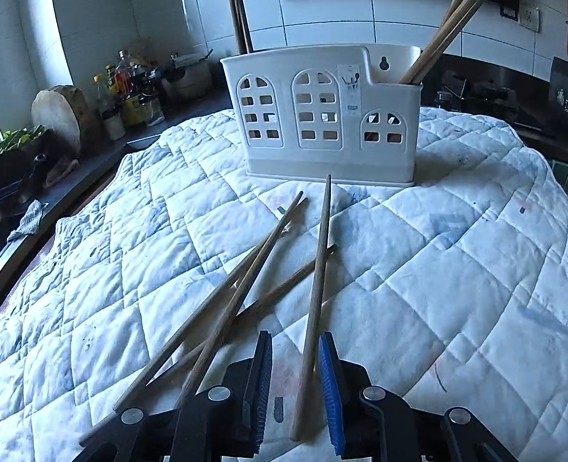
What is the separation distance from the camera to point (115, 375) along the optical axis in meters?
0.156

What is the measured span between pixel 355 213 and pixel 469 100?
2.263 feet

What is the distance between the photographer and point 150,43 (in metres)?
0.985

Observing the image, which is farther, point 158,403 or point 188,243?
point 188,243

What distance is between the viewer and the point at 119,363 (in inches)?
6.41

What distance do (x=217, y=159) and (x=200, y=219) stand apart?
14.4 cm

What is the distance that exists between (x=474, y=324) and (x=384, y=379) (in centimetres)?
7.3

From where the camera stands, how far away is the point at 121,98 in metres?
0.779

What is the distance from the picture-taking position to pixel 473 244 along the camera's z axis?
20.1 cm

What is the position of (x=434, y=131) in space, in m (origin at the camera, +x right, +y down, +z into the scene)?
(0.233, -0.164, 0.387)

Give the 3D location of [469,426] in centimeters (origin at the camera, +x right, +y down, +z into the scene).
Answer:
(5.2, 5.2, 5.3)

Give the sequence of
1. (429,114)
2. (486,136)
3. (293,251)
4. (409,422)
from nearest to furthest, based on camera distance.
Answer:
1. (409,422)
2. (293,251)
3. (486,136)
4. (429,114)

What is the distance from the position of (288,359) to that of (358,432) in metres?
0.096

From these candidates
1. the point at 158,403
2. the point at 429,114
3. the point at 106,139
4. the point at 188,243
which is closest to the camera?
the point at 158,403

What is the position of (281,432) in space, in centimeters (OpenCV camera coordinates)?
(-0.2, 10.2, 12.0)

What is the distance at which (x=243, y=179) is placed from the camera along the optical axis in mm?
331

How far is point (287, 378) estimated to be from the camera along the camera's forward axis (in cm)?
14.4

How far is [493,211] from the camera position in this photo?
22.7 cm

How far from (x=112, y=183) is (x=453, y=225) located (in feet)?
1.696

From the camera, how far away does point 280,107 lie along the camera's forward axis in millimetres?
264

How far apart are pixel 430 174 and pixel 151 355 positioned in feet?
1.055

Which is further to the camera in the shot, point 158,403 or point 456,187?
point 456,187

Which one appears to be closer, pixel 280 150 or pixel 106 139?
pixel 280 150
